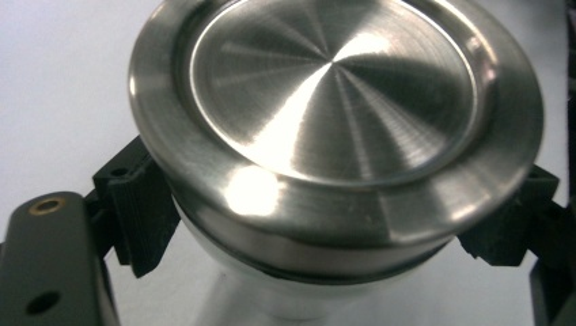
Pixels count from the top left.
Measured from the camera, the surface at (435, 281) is 5.5 in away.
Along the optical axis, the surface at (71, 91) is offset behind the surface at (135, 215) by 4.6 in.
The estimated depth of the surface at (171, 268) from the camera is 5.5 in.
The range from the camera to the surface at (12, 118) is 7.0 in.
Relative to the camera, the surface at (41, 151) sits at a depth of 6.6 in.
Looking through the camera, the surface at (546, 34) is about 9.9 in away.
